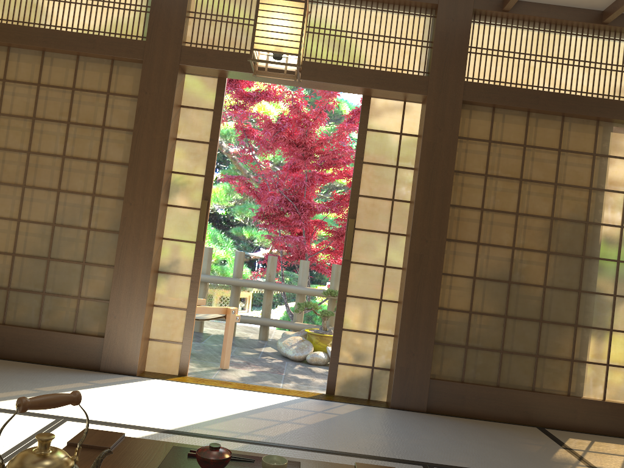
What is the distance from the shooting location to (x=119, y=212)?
3913 millimetres

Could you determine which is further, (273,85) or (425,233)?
(273,85)

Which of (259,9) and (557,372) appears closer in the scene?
(259,9)

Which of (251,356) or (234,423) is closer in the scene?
(234,423)

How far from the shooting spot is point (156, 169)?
3.83 meters

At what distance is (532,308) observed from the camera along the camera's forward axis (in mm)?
3893

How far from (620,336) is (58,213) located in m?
4.15

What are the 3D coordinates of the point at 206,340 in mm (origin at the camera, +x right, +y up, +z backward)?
(-1177, -1191, -6017)

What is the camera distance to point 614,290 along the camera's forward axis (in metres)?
3.90

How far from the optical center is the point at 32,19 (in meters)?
3.96

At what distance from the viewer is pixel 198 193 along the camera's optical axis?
4.03m

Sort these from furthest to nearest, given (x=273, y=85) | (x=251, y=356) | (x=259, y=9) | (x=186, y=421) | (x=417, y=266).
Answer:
(x=273, y=85), (x=251, y=356), (x=417, y=266), (x=186, y=421), (x=259, y=9)

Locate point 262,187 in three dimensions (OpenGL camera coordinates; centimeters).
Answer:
(-74, 69, -800)

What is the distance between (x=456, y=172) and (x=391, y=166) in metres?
0.47

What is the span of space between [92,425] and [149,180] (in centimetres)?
174

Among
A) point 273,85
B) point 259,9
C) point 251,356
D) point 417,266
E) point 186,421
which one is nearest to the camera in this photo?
point 259,9

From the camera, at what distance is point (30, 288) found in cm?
389

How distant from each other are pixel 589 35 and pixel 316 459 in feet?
11.5

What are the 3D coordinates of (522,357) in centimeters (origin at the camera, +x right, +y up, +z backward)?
(151, -89, -388)

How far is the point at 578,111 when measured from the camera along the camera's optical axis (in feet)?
12.7

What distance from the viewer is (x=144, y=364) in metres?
3.93

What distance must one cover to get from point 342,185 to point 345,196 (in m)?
2.93

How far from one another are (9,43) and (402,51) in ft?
9.30
